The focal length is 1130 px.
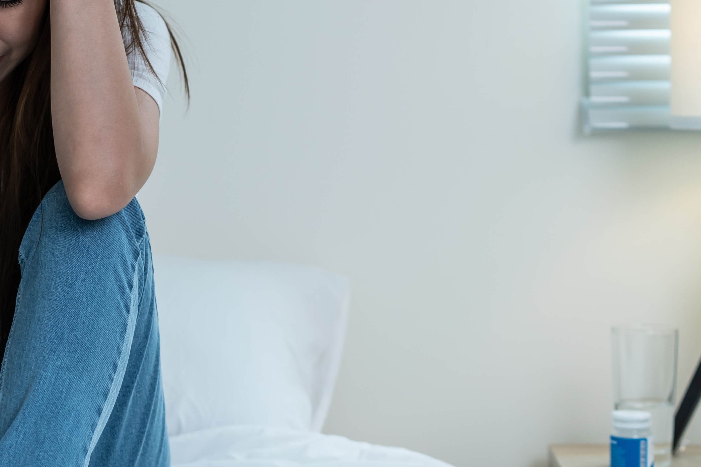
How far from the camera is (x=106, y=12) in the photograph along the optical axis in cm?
114

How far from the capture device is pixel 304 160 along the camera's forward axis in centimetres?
205

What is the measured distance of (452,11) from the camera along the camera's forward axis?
6.72 ft

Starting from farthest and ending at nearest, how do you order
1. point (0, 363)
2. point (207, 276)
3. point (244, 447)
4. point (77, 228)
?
point (207, 276)
point (244, 447)
point (0, 363)
point (77, 228)

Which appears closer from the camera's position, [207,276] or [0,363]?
[0,363]

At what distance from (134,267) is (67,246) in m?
0.07

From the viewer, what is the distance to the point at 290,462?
149 centimetres

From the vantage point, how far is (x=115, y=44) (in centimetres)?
114

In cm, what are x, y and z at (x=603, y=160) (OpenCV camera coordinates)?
(45, -13, 207)

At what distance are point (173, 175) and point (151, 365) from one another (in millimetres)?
957

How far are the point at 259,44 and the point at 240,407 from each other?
69 centimetres

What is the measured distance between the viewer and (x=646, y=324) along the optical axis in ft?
6.83

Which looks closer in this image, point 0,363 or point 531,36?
point 0,363

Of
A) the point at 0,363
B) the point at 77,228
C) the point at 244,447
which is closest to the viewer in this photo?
the point at 77,228

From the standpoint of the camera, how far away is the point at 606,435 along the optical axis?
82.0 inches

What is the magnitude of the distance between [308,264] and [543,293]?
0.42 metres

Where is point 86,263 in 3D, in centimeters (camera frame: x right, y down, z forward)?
(-24, 3, 102)

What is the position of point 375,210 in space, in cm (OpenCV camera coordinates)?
(4, -4, 206)

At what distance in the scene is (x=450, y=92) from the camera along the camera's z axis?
2.06 m

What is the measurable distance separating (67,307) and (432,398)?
3.91 ft

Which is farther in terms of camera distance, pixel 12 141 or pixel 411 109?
pixel 411 109

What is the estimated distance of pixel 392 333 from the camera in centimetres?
208

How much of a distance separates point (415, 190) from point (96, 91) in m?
1.02
